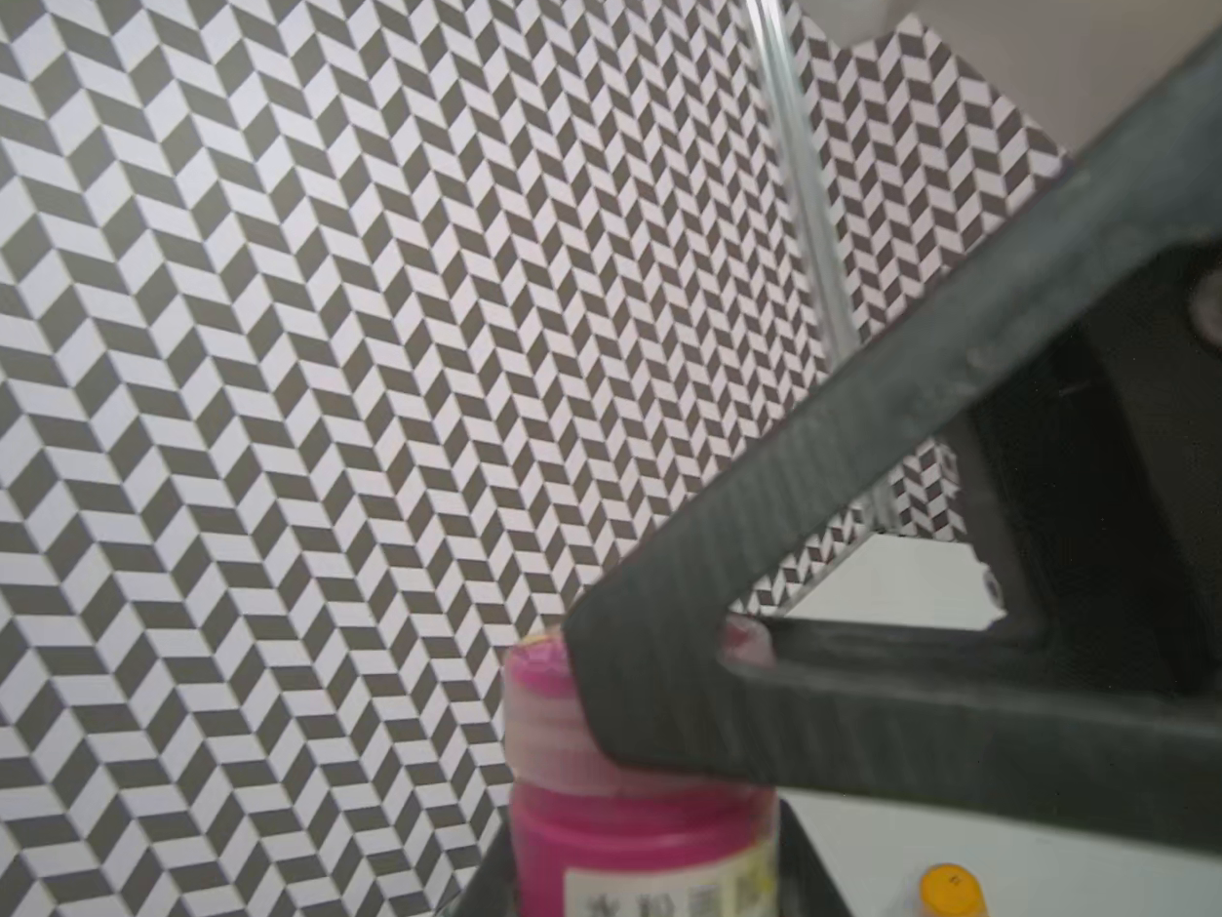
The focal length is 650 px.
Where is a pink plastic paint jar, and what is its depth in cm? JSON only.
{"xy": [641, 850], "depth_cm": 6.6}
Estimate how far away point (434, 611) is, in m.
0.51
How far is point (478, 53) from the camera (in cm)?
52.4
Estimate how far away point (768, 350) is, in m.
0.72
